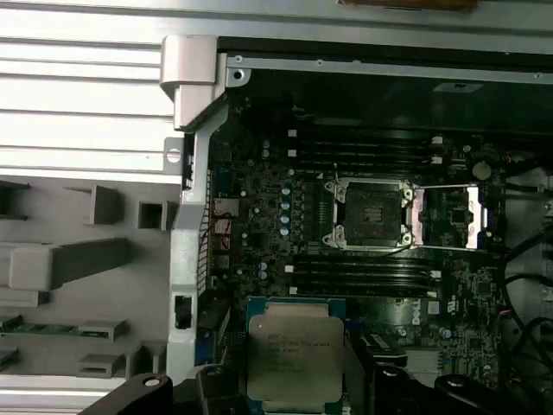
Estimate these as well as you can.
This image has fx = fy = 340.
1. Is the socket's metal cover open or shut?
Open
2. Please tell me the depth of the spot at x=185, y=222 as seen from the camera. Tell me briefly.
Measured from the camera, the spot at x=185, y=222 is 20.7cm away.
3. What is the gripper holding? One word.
CPU
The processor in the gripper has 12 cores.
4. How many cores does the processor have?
12 cores
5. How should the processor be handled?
Hold it by its edges and avoid touching the contacts underneath.
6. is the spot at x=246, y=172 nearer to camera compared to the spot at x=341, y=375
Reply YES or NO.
NO
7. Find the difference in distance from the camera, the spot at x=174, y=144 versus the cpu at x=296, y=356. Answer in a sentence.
The depth of the spot at x=174, y=144 minus the depth of the cpu at x=296, y=356 comes out to 7.0cm.
